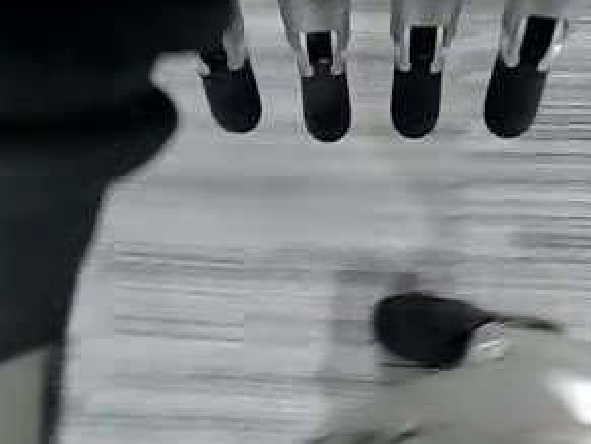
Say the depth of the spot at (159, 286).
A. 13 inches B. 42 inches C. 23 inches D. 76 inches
C
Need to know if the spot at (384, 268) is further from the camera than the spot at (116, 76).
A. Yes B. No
A
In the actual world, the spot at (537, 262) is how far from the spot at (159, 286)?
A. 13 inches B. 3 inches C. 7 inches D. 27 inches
A
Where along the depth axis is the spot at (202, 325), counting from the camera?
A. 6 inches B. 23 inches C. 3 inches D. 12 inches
B
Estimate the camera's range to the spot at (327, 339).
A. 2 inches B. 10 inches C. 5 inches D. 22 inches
D
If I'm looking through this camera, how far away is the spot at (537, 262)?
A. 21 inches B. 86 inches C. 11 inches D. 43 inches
A
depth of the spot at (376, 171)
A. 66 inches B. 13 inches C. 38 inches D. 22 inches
D
